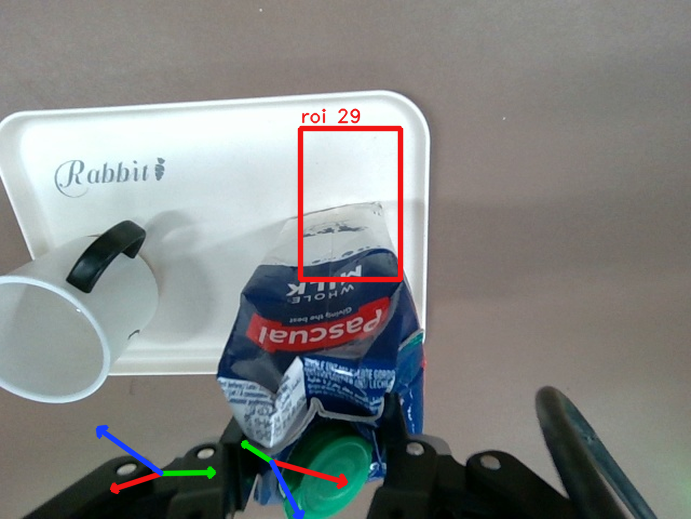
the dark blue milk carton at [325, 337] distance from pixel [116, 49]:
25 cm
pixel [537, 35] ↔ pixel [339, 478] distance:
28 cm
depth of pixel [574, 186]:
30 cm
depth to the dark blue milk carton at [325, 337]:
15 cm
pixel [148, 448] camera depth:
41 cm
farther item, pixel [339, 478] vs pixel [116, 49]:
Pixel [116, 49]
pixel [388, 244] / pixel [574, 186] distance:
17 cm
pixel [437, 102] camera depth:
28 cm
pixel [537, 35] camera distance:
26 cm
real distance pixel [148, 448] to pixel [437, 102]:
41 cm
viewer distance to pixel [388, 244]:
22 cm
